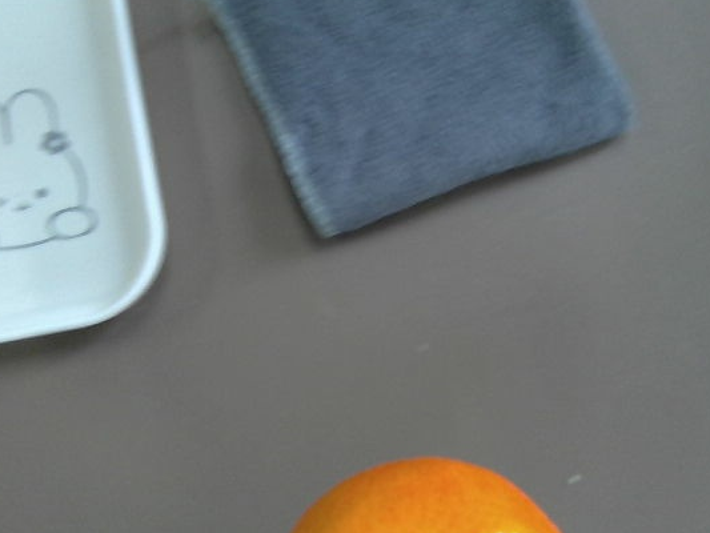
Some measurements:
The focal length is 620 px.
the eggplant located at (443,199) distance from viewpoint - No eggplant in this image.
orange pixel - (432,532)
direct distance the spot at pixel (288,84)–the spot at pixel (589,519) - 18.5 cm.
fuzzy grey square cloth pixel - (418,84)
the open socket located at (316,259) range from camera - Not found.
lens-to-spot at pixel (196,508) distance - 22.0 cm.
